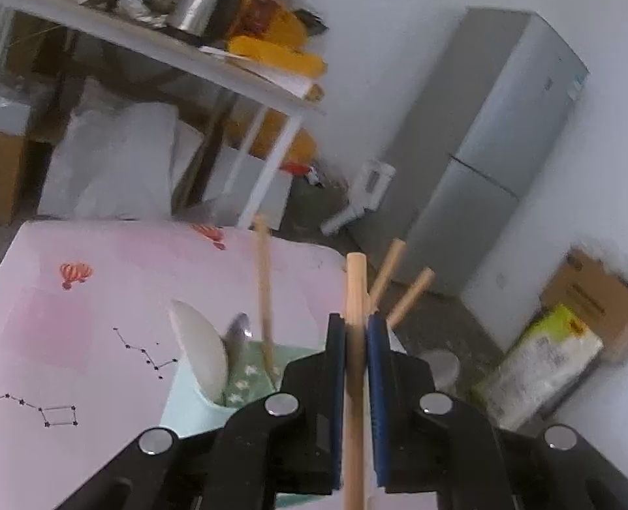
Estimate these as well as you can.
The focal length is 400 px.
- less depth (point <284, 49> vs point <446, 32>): point <284, 49>
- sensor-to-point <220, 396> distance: 0.21 meters
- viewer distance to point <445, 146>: 1.89 meters
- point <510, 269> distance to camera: 2.13 meters
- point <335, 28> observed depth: 1.86 meters
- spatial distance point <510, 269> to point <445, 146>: 0.83 meters
